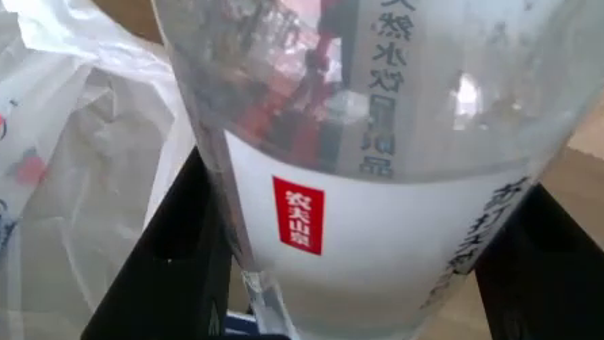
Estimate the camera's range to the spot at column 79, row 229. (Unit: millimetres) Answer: 346 mm
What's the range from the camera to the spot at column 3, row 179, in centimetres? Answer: 34.7 cm
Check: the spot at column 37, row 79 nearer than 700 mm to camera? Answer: Yes
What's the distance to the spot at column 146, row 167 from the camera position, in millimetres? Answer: 357 mm
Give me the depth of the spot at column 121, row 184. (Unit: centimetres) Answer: 35.4 cm
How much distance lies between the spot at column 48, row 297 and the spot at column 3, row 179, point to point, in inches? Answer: 3.9 in
